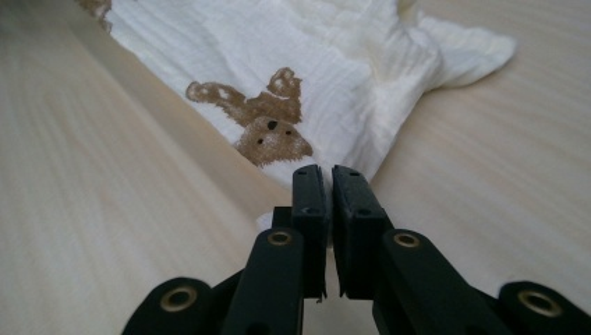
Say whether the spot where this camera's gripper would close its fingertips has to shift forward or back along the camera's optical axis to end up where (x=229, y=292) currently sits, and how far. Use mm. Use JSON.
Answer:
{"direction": "back", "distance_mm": 50}

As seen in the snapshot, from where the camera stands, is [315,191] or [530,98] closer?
[315,191]

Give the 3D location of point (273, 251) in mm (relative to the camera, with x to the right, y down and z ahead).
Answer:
(-5, 18, 65)

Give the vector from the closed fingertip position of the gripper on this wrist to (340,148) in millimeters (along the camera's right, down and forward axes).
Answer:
(12, -15, 29)

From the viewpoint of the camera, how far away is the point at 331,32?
0.20m

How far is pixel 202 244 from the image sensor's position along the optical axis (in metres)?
0.14

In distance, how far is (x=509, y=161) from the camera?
147 millimetres

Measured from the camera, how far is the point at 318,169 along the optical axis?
0.10 metres

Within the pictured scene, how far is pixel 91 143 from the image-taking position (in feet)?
0.59

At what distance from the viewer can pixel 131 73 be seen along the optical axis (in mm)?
208

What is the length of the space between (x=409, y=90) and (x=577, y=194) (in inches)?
3.54

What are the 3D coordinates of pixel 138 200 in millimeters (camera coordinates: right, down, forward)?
(-81, 17, 156)

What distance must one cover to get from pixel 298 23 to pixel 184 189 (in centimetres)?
13.4

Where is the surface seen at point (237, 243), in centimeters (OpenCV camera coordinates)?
(-2.6, 3.5, 13.9)

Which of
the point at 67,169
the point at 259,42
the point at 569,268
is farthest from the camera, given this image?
the point at 259,42

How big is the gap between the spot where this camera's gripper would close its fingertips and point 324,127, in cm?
5.1

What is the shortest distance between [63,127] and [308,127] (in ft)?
0.51

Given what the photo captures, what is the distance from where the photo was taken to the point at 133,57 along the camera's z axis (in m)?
0.22

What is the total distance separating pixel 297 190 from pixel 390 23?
5.60 inches

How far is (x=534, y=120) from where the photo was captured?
6.23 inches

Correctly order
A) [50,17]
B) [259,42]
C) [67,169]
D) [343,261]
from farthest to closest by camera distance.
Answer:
[50,17]
[259,42]
[67,169]
[343,261]

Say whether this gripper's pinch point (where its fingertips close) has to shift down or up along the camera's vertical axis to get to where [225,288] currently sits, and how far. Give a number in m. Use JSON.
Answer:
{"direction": "down", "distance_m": 0.018}

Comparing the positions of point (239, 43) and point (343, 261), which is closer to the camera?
point (343, 261)

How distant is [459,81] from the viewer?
0.17 meters

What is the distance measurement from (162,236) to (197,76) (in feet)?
0.32

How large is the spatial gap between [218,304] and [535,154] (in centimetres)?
16.4

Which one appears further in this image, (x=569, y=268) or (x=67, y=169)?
(x=67, y=169)
